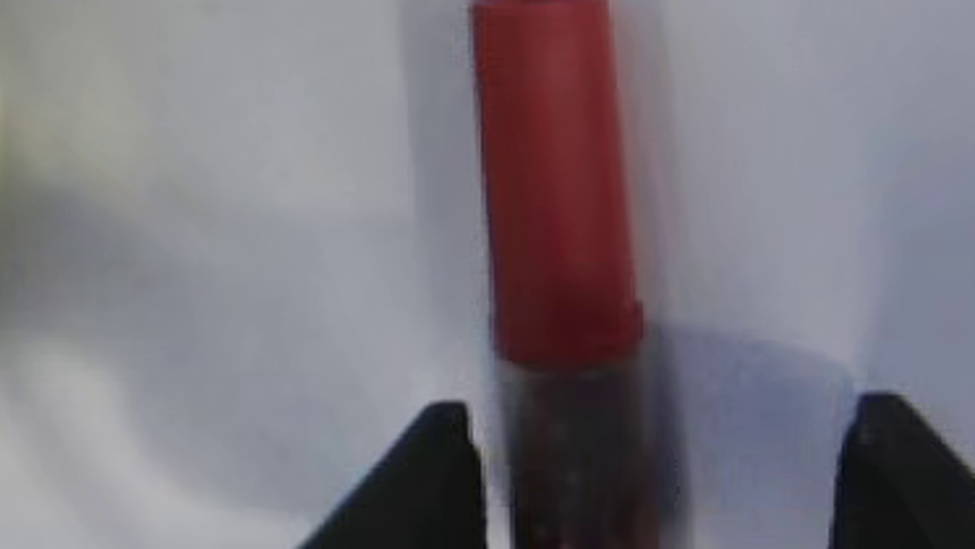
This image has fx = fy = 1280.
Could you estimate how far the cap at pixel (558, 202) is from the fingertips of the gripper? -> 1.0 in
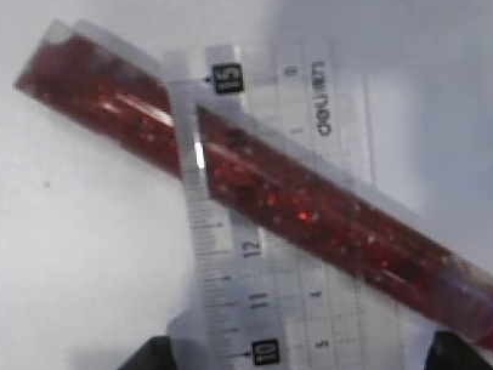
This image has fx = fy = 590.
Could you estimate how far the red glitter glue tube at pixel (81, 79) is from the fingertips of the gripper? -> 2.6 in
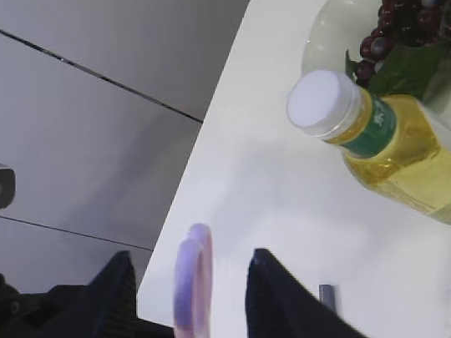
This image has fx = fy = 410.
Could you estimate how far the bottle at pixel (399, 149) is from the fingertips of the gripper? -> 8.0 in
